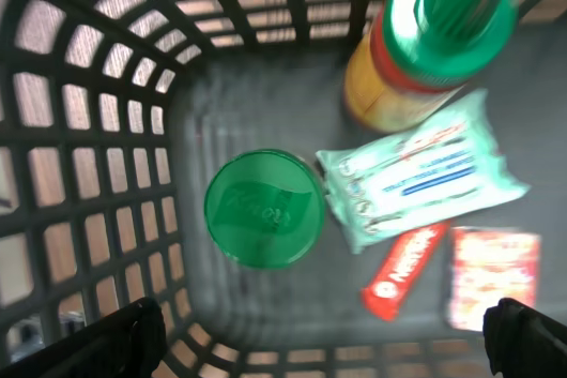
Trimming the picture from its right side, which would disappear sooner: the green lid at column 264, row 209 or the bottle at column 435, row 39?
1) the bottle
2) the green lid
1

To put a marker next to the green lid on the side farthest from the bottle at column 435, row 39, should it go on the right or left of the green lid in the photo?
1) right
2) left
2

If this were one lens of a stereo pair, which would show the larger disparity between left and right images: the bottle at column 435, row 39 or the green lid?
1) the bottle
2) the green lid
1

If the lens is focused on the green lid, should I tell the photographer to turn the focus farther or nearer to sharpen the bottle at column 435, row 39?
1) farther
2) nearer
2

